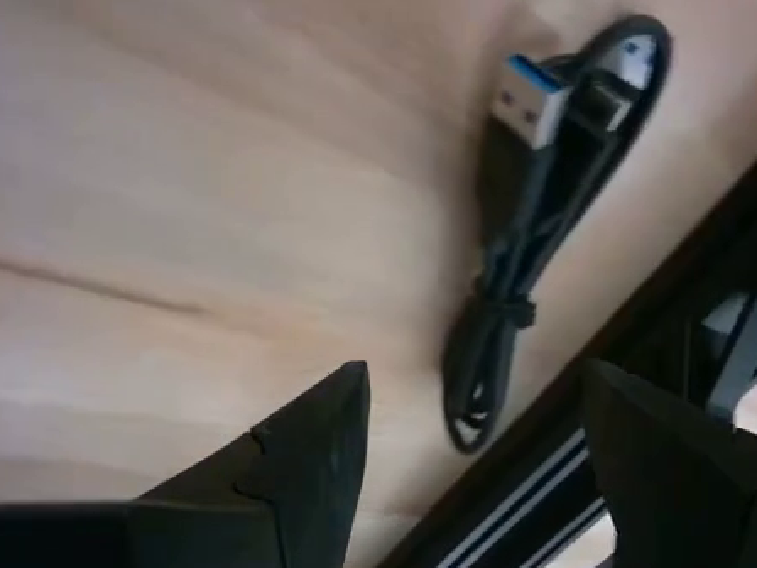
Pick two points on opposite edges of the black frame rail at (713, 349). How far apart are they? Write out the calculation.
Physical size ≈ 4.3 cm
Edge pixels: (645, 284), (750, 385)
Size in pixels = √((750 − 645)² + (385 − 284)²) = 146 px
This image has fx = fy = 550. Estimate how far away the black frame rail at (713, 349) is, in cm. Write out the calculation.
Distance = focal length × physical size / size in pixels = 550 × 4.3 / 146 = 16.2 cm
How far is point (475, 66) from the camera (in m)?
0.114
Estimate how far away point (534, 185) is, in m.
0.127
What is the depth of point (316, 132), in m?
0.113
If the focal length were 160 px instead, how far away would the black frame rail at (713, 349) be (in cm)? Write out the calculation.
Distance = focal length × physical size / size in pixels = 160 × 4.3 / 146 = 4.7 cm
